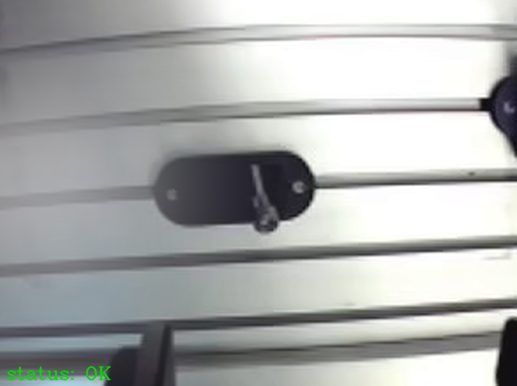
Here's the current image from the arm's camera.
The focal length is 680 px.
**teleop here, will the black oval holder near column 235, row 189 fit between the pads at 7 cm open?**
Yes.

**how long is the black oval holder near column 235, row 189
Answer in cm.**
Approx. 10.6 cm.

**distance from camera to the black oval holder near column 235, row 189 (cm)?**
Approx. 43.0 cm.

